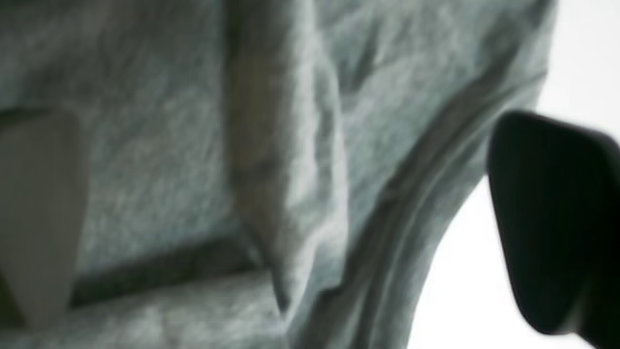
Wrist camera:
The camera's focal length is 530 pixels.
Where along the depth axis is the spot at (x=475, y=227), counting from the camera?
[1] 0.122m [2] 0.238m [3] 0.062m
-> 2
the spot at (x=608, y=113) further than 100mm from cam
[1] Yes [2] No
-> 1
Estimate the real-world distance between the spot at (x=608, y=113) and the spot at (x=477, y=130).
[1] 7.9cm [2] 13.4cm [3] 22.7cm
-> 1
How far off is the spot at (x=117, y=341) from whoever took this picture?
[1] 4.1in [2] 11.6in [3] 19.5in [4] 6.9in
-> 4
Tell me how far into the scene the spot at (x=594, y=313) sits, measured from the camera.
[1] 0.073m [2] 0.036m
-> 1
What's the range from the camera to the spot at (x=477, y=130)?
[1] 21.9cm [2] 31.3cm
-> 1
